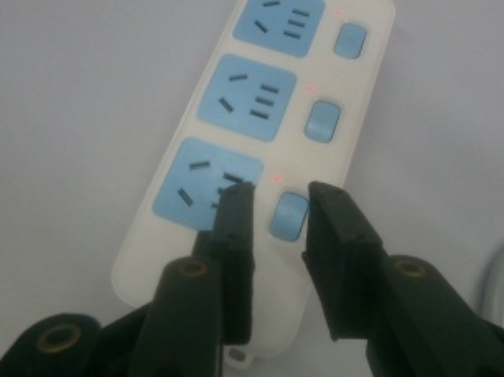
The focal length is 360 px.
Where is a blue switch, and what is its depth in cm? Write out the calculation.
Position in the image: (292, 204)
Endpoints: (281, 239), (296, 195)
Size in pixels = √((296 − 281)² + (239 − 195)²) = 46 px
Real size ≈ 1.7 cm
Distance = focal length × real size ÷ size in pixels = 360 × 1.7 ÷ 46 = 13.3 cm
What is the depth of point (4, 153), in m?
0.174
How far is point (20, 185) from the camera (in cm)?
17.0
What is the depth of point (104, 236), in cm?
16.3
